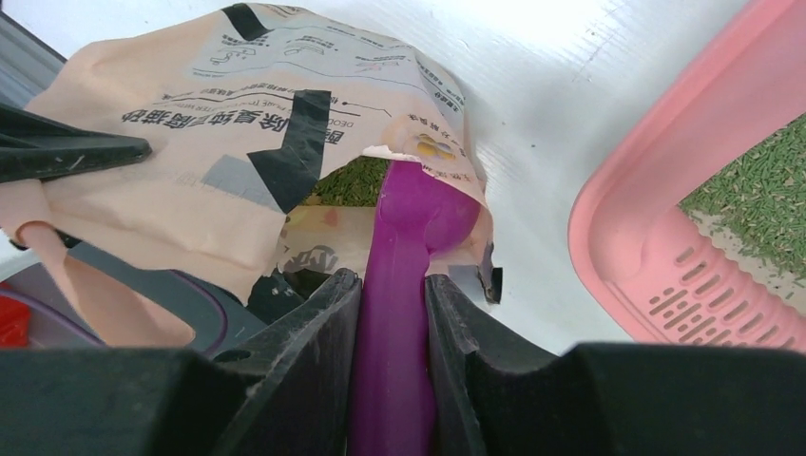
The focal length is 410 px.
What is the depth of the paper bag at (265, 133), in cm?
21.1
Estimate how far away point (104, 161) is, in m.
0.154
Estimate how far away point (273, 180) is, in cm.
15.6
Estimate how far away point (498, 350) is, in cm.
7.7
